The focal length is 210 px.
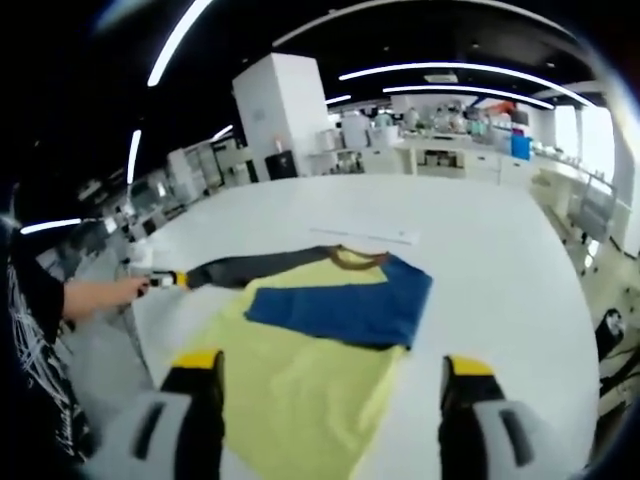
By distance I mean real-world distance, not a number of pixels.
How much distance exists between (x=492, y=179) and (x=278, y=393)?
2.414 meters

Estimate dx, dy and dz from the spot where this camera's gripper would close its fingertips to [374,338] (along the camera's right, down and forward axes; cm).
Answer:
(5.2, 5.7, 14.7)

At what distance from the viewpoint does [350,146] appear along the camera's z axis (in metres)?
2.278

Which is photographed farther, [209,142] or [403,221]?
[209,142]

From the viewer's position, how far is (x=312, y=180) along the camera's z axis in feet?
3.815

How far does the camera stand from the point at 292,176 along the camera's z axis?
263.6cm

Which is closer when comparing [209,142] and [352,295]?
[352,295]

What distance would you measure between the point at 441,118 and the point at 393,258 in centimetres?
591.5

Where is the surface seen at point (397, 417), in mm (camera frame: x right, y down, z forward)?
(78, 183, 181)

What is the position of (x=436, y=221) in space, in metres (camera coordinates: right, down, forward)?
(0.295, -0.100, 0.520)

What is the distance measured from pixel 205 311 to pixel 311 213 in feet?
1.569

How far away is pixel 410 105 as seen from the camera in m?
4.878

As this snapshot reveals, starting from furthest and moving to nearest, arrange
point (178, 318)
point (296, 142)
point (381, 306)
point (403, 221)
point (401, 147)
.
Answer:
point (296, 142) → point (401, 147) → point (403, 221) → point (178, 318) → point (381, 306)

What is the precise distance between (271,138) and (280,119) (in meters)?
0.321

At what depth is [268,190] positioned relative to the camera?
1.216 m

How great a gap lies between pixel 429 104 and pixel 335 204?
6571 millimetres

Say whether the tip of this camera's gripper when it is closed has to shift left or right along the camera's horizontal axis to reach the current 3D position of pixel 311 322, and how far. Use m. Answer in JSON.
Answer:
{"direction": "left", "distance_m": 0.040}

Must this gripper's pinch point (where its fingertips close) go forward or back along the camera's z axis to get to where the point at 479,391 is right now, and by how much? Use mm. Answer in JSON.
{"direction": "back", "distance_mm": 70}

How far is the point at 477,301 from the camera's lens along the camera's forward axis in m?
0.283

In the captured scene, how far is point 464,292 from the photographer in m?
0.307

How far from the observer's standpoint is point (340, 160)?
308.8 cm

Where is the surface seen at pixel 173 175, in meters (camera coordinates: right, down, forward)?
(-3.985, -2.113, 3.991)

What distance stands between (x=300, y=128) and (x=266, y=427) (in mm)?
3048

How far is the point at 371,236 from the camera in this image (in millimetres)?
519

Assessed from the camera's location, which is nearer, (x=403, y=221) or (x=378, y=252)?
(x=378, y=252)

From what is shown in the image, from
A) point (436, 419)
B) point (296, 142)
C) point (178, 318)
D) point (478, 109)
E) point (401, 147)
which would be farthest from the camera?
point (478, 109)

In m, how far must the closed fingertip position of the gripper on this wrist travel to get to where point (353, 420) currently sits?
0.144
